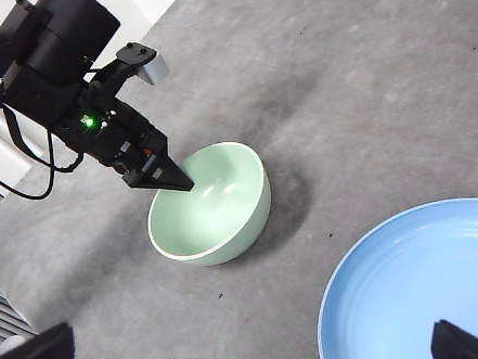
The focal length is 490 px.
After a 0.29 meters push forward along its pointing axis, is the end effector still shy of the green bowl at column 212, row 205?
Yes.

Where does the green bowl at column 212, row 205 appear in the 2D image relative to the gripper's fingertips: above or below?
Above.

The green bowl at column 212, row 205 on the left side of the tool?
Yes.

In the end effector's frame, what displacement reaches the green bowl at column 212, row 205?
Left 0.043 meters, then down 0.104 meters, then forward 0.394 meters.

